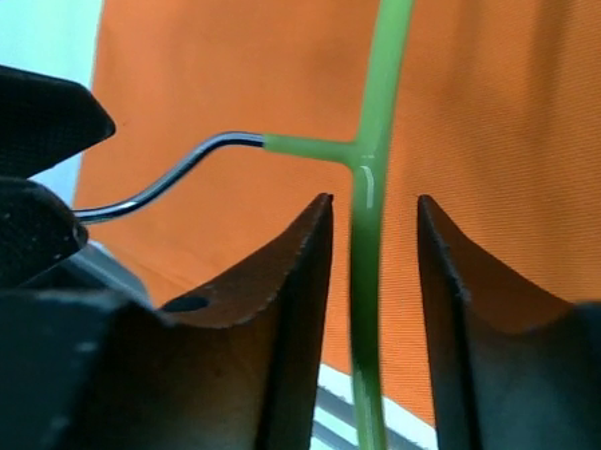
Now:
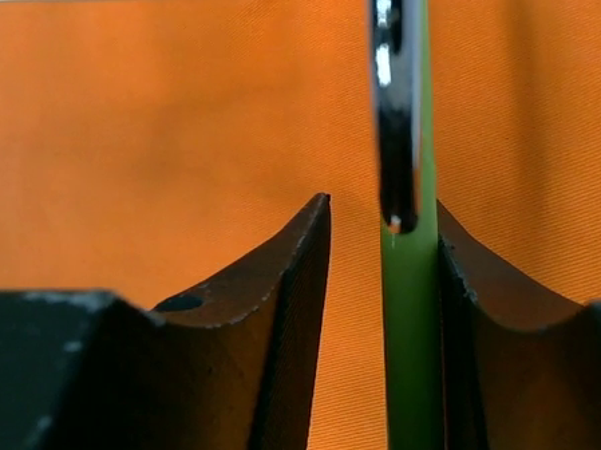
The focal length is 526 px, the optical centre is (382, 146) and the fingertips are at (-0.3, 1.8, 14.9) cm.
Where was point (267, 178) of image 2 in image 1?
[410, 71]
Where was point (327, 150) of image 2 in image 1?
[476, 43]
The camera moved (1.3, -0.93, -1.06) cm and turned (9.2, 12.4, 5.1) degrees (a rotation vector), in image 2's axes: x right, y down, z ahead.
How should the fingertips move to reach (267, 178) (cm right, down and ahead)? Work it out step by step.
Match in image 1: (410, 71)
Lens distortion: small
With the camera's turn undone = (410, 71) rotated by (-9.2, -12.4, -5.1) degrees = (292, 159)
Shift in x = 292 - 267 = 25 px
Pixels from centre = 292 - 382 = -90 px
Depth = (focal length · move right - pixels from centre · move ahead) / shift = (526 · 1.3 - (-90) · (-1.06)) / 25 = (683.8 - 95.4) / 25 = 588.4 / 25 = 23.5 cm
Right of the camera = (x - centre x) · depth / focal length = (267 - 382) · 23.5 / 526 = -5.1 cm
Down from the camera = (y - centre y) · depth / focal length = (178 - 146) · 23.5 / 526 = 1.4 cm
From the fingertips = (right, down, depth) - fingertips = (-5.1, 1.4, 23.5) - (-0.3, 1.8, 14.9) = (-4.8, -0.4, 8.6) cm
Would closing now pinch that exact spot? no
